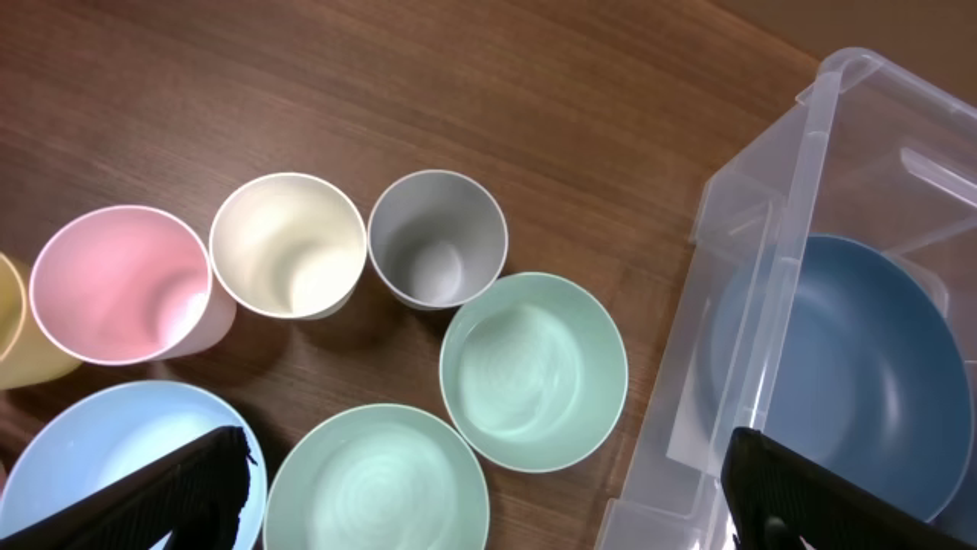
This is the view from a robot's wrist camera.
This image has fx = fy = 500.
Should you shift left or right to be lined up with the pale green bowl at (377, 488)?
left
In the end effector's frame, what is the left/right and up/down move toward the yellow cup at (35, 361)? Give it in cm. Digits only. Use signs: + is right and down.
(-21.9, 6.9)
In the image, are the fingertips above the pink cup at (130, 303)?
no
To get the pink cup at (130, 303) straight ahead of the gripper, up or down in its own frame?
down
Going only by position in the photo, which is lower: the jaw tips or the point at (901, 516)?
the point at (901, 516)
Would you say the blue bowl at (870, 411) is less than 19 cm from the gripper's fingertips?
no
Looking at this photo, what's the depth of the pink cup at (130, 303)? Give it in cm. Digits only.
28.8
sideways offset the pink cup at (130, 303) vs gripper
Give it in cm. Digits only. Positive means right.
-20.9
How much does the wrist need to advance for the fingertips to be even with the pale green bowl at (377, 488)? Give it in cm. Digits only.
14.9
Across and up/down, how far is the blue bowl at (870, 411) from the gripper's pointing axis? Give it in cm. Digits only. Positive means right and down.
(28.9, 18.2)
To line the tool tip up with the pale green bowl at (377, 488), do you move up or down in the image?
down
